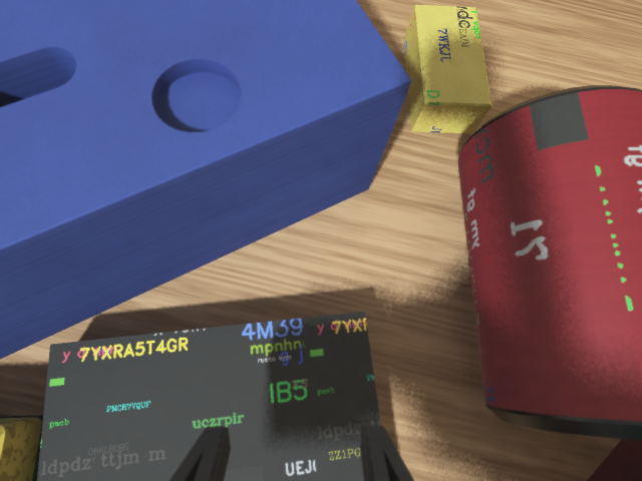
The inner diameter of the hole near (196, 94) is 1 inch.
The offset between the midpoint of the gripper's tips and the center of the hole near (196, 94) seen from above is 4 inches.
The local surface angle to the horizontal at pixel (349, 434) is 0 degrees.
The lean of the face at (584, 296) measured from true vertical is 54 degrees.
